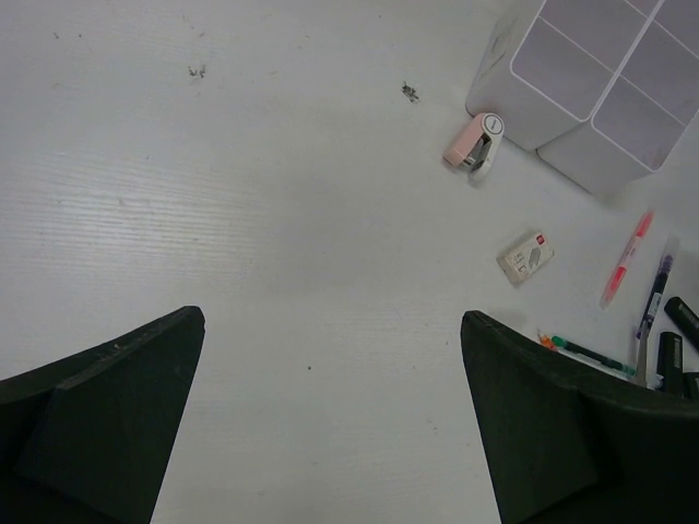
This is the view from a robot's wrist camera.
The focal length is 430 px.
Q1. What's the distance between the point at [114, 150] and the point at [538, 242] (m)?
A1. About 0.382m.

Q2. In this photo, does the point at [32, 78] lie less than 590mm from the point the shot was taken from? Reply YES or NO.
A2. YES.

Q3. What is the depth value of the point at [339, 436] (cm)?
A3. About 33.5cm.

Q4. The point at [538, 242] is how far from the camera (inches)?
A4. About 16.4in.

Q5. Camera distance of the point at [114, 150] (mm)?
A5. About 320mm.

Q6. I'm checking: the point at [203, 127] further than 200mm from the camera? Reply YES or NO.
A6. YES.

